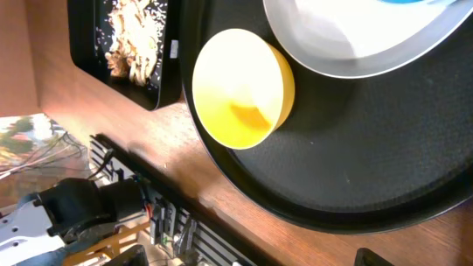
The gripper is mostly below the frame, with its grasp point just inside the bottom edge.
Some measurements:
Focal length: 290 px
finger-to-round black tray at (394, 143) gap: 210 mm
